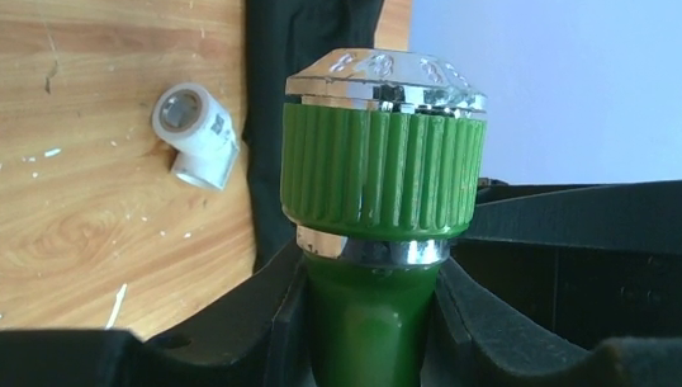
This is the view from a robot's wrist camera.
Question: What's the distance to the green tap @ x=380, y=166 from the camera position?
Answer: Maybe 3.6 in.

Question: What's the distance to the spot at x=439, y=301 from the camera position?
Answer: Maybe 3.7 in.

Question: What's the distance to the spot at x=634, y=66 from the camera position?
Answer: Maybe 28.2 in.

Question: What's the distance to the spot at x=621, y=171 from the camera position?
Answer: Maybe 29.6 in.

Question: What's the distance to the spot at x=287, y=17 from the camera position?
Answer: Maybe 16.5 in.

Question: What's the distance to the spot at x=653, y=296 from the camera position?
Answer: Maybe 6.3 in.

